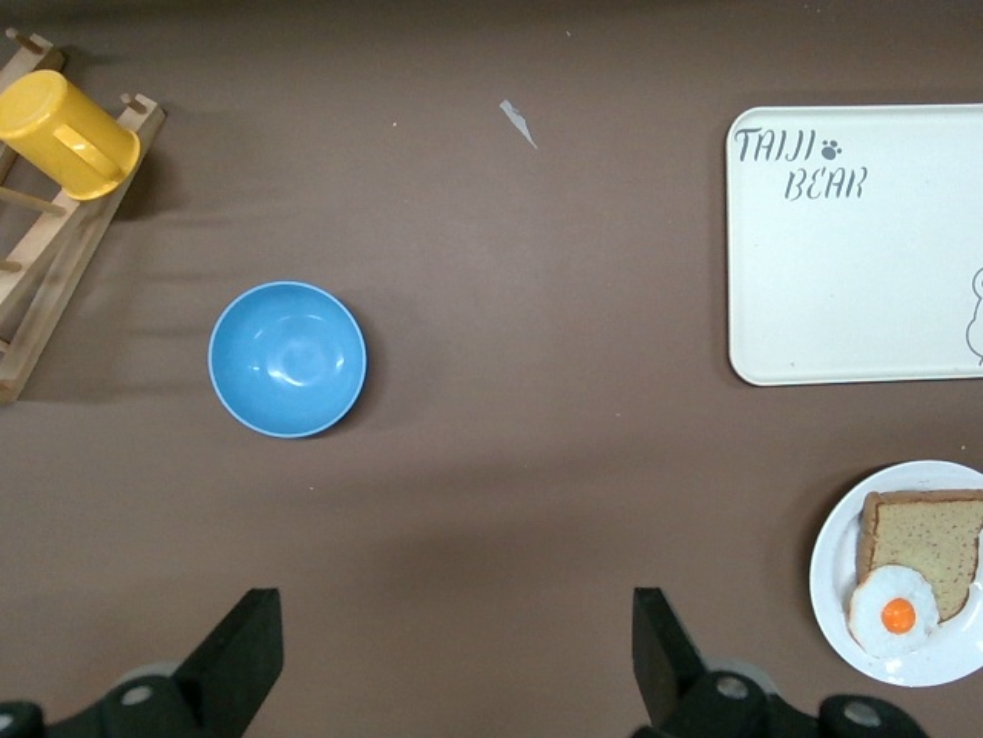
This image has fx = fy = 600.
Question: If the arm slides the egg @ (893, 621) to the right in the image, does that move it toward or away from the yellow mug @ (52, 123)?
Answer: away from

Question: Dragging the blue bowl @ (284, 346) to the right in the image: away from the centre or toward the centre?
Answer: toward the centre

